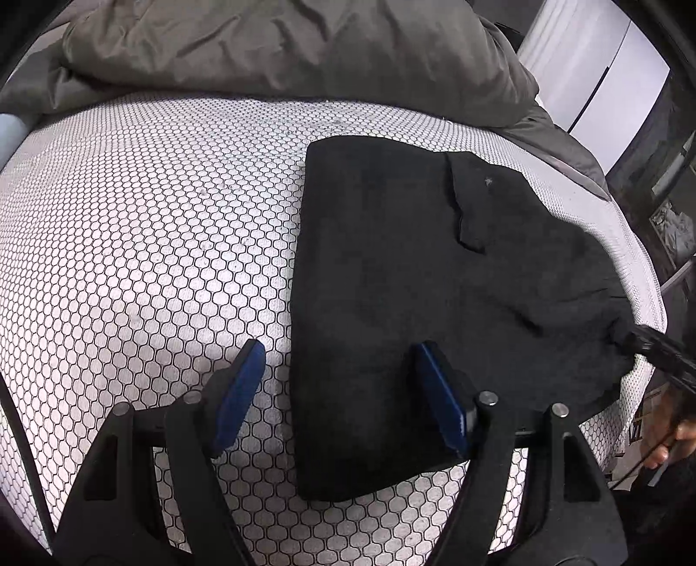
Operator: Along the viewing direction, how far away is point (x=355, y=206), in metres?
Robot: 0.152 metres.
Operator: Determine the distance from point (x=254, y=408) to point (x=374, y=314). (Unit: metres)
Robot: 0.071 metres.
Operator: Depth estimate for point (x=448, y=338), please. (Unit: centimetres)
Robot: 12.9 centimetres.
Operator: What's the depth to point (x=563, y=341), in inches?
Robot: 5.5 inches.
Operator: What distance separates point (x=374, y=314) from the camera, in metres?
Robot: 0.123 metres.
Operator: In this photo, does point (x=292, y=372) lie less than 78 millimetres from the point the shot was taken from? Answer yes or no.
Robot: No.
